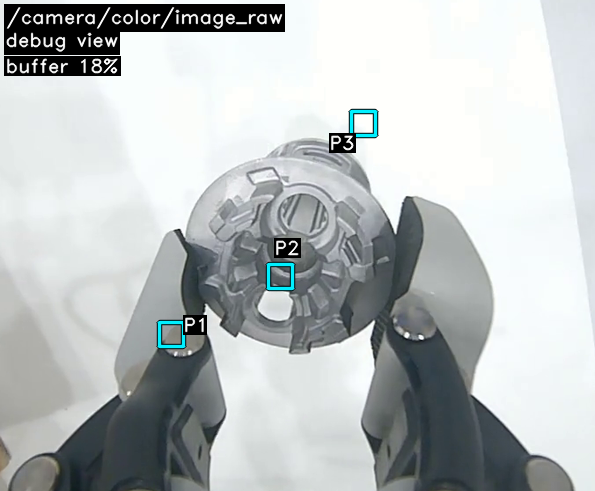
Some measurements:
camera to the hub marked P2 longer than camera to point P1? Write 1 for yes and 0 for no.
1
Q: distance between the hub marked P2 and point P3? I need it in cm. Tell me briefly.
The straight-line distance between the hub marked P2 and point P3 is 11.5 cm.
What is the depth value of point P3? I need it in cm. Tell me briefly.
Measured from the camera, point P3 is 19.9 cm away.
